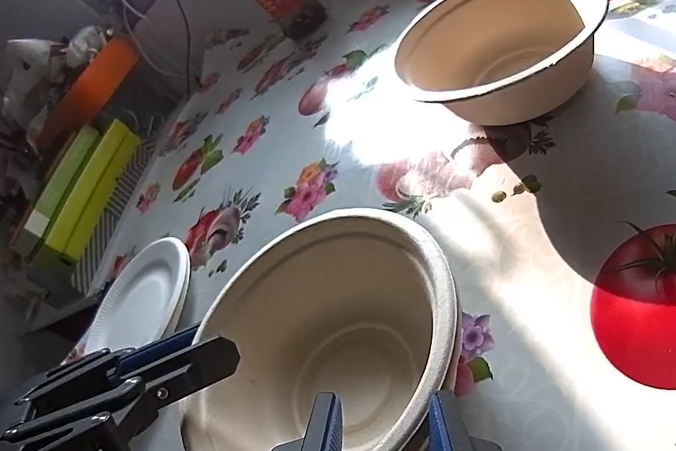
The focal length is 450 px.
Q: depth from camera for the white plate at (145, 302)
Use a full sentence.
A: The photo places the white plate at (145, 302) at a depth of 40.0 cm.
